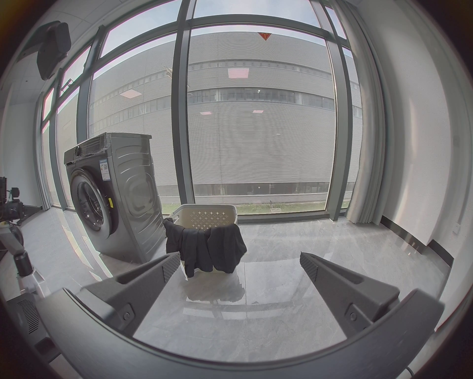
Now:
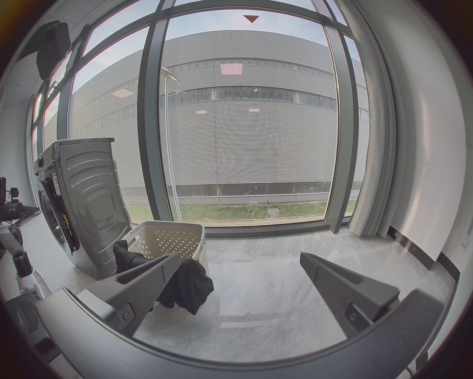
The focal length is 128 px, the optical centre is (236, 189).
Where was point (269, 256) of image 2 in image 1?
[280, 236]
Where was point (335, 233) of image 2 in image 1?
[335, 220]
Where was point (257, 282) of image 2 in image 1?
[273, 254]
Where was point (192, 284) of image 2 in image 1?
[234, 243]
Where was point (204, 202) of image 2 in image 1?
[224, 193]
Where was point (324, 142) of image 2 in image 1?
[324, 144]
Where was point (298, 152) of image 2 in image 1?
[302, 152]
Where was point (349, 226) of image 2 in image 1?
[346, 215]
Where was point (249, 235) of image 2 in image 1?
[262, 221]
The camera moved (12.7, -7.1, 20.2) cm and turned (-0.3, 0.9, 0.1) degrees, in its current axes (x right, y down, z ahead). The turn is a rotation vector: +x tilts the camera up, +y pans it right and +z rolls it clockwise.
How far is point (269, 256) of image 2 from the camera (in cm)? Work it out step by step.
In image 1: (280, 236)
Lens distortion: too large to triangulate
Depth by eye ≈ 79.7 cm
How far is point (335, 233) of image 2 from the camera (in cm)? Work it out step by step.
In image 1: (335, 220)
Lens distortion: too large to triangulate
Depth by eye ≈ 93.5 cm
